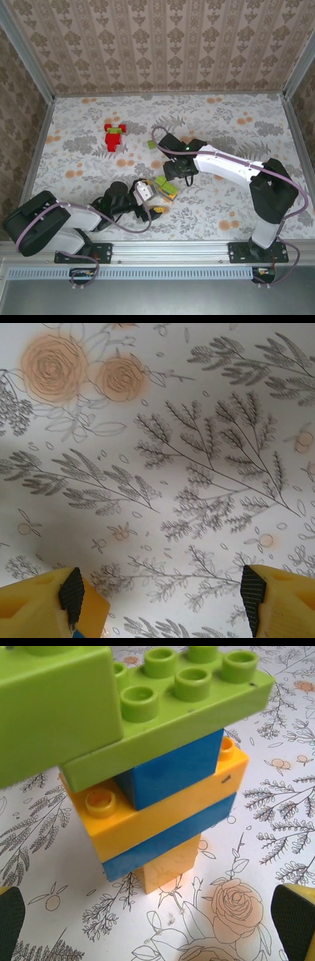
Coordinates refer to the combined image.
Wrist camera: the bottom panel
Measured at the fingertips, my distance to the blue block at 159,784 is 0.05m.
